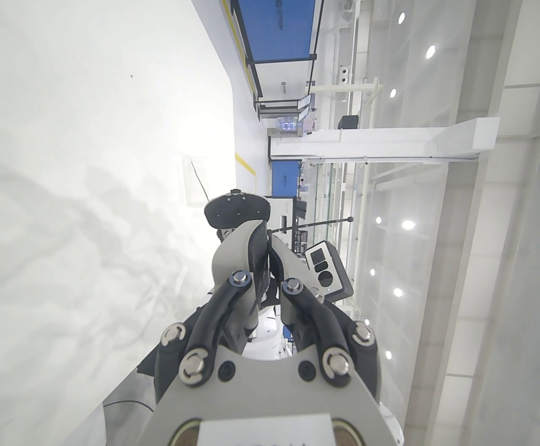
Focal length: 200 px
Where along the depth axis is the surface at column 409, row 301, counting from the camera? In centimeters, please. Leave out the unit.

354.3

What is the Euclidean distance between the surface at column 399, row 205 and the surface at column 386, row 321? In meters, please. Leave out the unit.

2.500

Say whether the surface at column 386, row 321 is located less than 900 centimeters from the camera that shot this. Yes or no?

Yes

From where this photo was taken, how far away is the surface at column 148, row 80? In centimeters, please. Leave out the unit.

25.3

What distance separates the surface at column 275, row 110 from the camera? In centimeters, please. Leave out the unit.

319.5

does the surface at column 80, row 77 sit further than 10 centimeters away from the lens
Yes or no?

Yes

